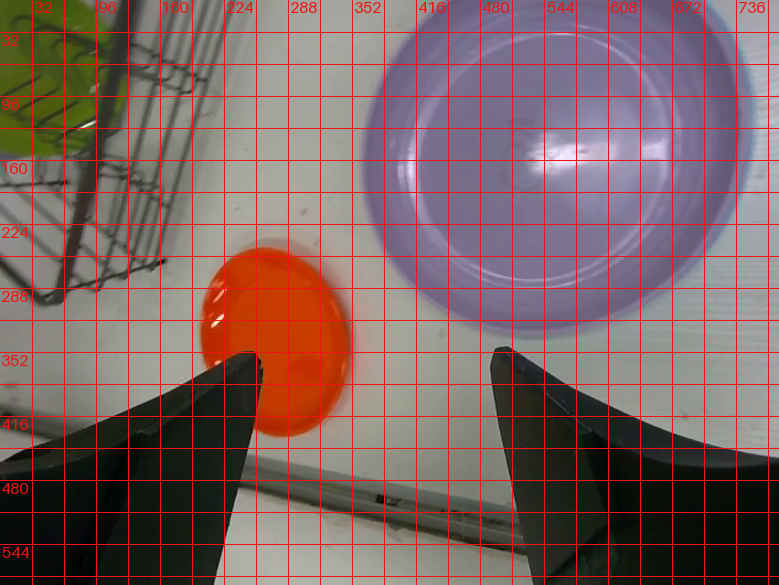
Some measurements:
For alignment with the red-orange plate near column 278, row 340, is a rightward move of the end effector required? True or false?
false
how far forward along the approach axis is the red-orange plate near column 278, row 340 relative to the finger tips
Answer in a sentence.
The remaining forward travel before the fingers are even with the red-orange plate near column 278, row 340 is 142 millimeters.
